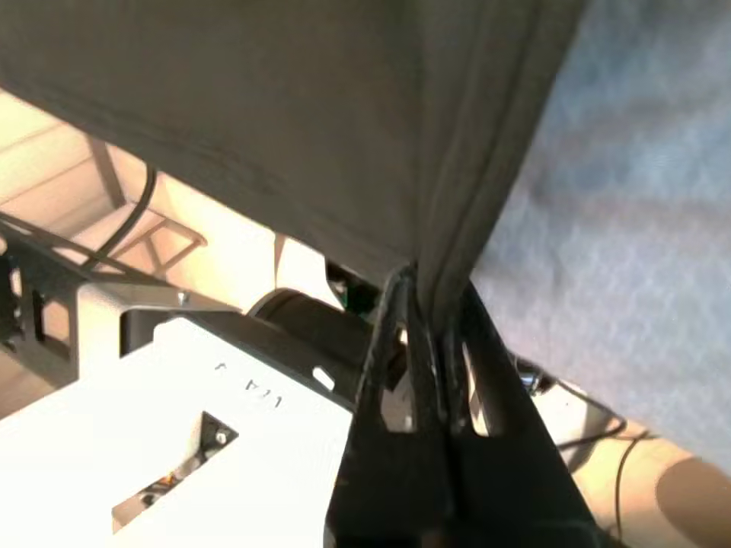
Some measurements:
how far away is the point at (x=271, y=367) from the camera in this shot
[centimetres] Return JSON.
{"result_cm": 35.6}
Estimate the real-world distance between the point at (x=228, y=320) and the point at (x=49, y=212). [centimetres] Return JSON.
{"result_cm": 118.3}
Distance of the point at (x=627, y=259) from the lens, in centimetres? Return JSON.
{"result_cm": 10.4}
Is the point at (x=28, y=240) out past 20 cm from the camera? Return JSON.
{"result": true}
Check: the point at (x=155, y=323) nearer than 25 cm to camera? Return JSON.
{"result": false}
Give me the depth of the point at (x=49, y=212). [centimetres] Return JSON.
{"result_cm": 131.9}
